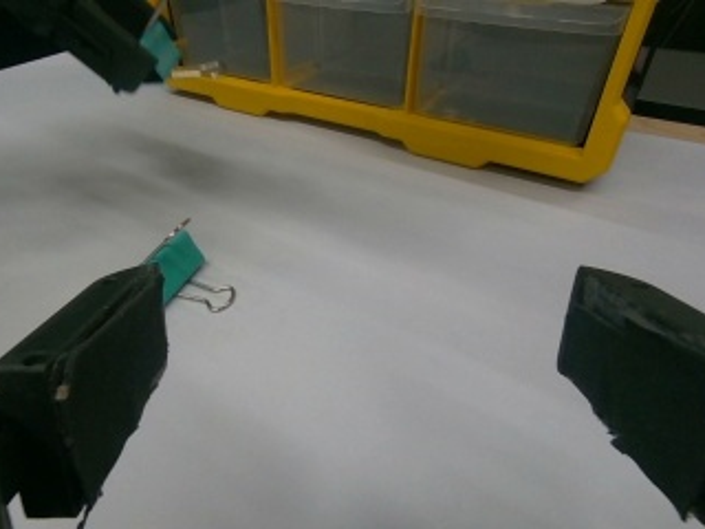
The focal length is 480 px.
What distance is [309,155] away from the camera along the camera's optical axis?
35.4 centimetres

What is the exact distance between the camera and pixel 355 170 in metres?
0.336

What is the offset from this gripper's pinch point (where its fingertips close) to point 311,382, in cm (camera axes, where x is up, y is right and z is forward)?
(-4.2, -1.7, 8.2)

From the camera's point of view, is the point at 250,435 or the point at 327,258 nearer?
the point at 250,435

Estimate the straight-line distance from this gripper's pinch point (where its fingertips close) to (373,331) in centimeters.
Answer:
10.8

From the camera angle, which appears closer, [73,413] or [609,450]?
[73,413]

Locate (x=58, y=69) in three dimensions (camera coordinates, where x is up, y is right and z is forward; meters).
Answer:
(0.222, -0.333, 0.514)

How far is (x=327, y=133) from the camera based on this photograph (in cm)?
38.3

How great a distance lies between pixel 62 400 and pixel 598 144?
311 millimetres

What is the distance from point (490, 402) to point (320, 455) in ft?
0.227

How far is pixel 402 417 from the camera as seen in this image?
0.184 meters

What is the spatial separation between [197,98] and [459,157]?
26.2 centimetres

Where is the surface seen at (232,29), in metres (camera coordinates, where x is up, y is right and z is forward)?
(0.196, -0.101, 0.391)

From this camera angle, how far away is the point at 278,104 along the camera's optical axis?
39.4cm

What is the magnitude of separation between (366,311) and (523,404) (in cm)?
7.7

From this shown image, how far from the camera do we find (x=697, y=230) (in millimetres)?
284

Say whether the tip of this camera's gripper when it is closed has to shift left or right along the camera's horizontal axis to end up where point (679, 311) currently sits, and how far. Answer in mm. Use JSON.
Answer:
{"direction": "right", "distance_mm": 52}

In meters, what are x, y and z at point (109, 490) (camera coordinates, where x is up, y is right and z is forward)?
(-0.078, -0.084, 0.157)

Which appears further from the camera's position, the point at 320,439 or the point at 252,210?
the point at 252,210

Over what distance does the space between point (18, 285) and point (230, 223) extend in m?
0.117

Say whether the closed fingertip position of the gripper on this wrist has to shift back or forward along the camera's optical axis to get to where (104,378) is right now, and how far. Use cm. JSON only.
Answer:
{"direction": "back", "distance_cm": 4.5}

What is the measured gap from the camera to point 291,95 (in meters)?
0.386

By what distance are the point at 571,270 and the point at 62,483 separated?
0.809ft

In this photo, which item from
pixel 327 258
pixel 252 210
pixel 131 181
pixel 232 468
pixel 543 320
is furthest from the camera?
pixel 131 181

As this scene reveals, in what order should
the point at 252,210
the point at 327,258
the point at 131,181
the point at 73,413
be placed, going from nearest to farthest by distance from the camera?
the point at 73,413
the point at 327,258
the point at 252,210
the point at 131,181

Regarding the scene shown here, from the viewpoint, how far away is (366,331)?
21.7 cm

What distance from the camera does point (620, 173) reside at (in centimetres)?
33.5
